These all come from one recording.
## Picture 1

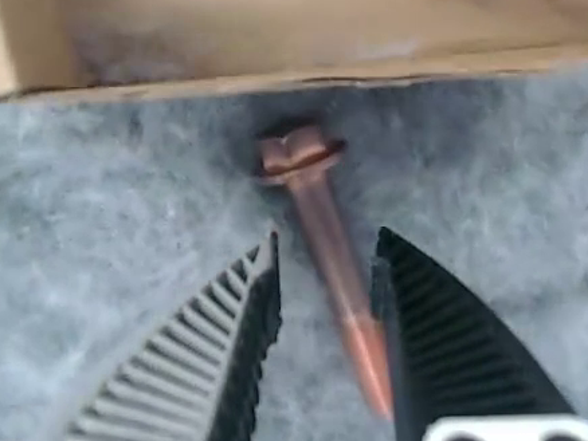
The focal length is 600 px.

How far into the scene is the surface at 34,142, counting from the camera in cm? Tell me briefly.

The surface at 34,142 is at a depth of 12.9 centimetres.

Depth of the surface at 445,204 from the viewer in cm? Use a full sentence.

Seen from the camera, the surface at 445,204 lies at a depth of 13.8 centimetres.

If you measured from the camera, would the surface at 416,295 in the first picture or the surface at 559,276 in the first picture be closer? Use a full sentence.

When the surface at 416,295 in the first picture and the surface at 559,276 in the first picture are compared by distance to the camera, the closer is the surface at 416,295 in the first picture.

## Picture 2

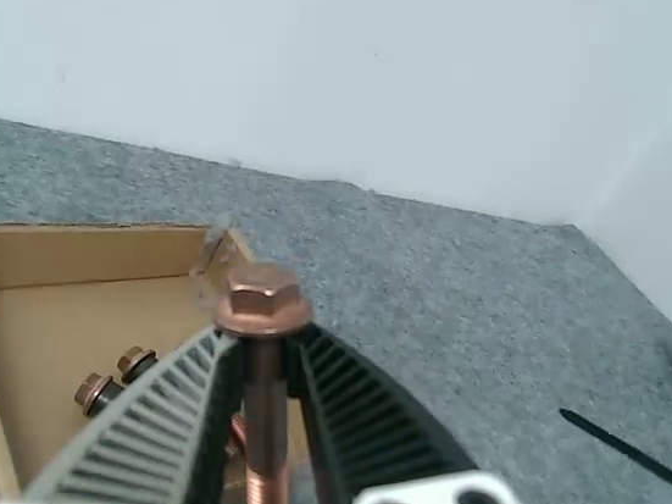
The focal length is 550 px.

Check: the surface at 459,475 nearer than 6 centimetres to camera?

No.

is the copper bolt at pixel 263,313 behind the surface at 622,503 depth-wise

No.

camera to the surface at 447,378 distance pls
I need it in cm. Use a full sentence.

The surface at 447,378 appears at a camera distance of 43.4 centimetres.

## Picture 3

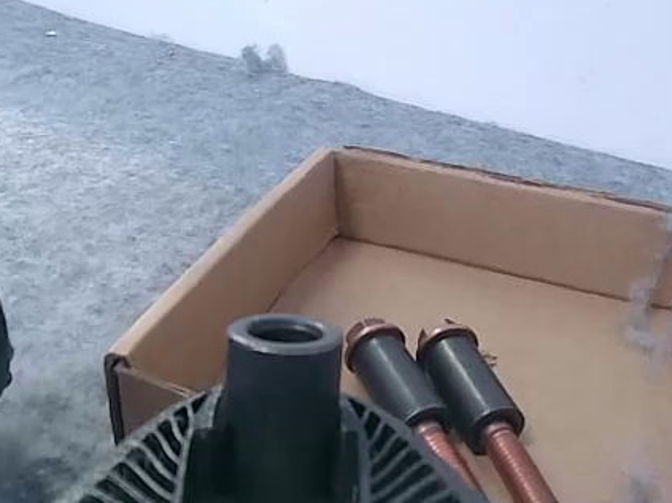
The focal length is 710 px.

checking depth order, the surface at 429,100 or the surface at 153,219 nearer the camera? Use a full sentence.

When the surface at 429,100 and the surface at 153,219 are compared by distance to the camera, the closer is the surface at 153,219.

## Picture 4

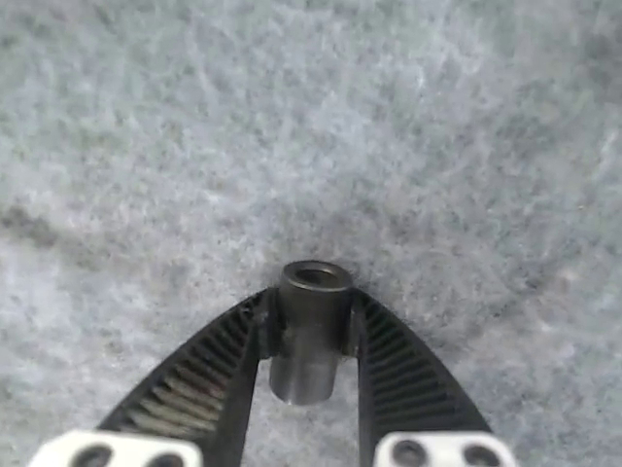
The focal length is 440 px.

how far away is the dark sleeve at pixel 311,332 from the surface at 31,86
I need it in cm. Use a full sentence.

Taking depth into account, the surface at 31,86 and the dark sleeve at pixel 311,332 are 8.9 centimetres apart.

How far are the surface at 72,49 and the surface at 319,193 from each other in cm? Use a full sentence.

The surface at 72,49 and the surface at 319,193 sit about 6.6 centimetres from each other.

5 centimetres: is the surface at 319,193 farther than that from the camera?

Yes.

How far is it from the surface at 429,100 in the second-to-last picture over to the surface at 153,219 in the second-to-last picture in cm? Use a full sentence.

The real-world distance between the surface at 429,100 in the second-to-last picture and the surface at 153,219 in the second-to-last picture is approximately 23.8 centimetres.

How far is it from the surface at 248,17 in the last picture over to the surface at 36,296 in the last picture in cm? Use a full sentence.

As the crow flies, the surface at 248,17 in the last picture to the surface at 36,296 in the last picture is 9.2 centimetres.

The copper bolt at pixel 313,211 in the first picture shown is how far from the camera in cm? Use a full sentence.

Looking through the camera, the copper bolt at pixel 313,211 in the first picture shown is about 13.2 centimetres away.

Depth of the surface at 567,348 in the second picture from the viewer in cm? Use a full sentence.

The range from the camera to the surface at 567,348 in the second picture is 55.1 centimetres.

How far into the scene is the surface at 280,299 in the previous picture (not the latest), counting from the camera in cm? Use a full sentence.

As far as I can tell, the surface at 280,299 in the previous picture (not the latest) is 28.9 centimetres from the camera.

